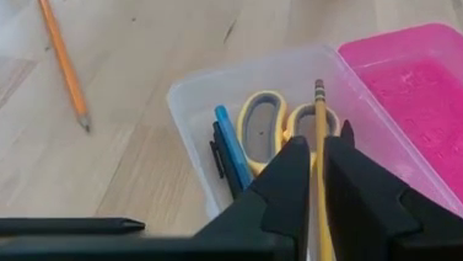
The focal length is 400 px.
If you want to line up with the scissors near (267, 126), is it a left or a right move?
left
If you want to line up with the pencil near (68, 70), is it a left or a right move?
left
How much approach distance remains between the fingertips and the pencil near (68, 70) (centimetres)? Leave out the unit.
19.7
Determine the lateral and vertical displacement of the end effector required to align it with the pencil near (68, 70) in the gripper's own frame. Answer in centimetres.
17.5 left, then 3.6 down
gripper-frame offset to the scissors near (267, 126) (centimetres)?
2.1 left, then 7.0 down, then 17.2 forward
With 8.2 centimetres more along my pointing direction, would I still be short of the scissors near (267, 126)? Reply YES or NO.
YES.
